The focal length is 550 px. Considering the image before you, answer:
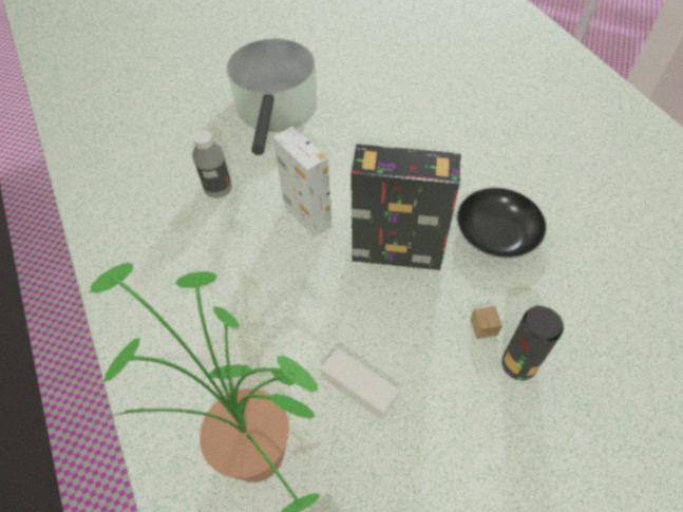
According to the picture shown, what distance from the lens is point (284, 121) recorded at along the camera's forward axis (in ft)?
3.518

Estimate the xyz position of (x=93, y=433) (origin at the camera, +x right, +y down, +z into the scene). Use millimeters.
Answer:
(-609, 435, 1379)

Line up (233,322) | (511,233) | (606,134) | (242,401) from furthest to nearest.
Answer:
1. (606,134)
2. (511,233)
3. (233,322)
4. (242,401)

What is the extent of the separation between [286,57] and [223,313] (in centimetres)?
70.1

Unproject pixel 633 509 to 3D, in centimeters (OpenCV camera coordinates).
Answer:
(37.1, 32.1, 68.5)

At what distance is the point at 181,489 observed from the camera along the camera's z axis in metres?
0.716

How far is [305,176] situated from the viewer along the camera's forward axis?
32.48 inches

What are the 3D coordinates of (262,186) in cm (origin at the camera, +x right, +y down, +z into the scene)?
(-14.4, -12.7, 101.0)

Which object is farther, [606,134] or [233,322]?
[606,134]

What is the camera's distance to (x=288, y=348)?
825 millimetres

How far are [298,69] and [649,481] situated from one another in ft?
3.115

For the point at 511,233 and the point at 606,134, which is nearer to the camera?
the point at 511,233

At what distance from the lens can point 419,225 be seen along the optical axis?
2.647 ft

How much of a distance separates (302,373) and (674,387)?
60.5cm

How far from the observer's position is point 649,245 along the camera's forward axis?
916 mm

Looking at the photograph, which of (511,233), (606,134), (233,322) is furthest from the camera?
(606,134)

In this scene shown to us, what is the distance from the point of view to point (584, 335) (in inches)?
32.46

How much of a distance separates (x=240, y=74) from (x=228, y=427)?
0.735m

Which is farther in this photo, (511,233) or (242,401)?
(511,233)

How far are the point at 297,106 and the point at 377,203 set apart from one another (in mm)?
373

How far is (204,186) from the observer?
97.8 centimetres

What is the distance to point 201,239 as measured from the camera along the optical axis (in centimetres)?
94.5

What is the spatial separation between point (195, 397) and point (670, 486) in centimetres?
64.6
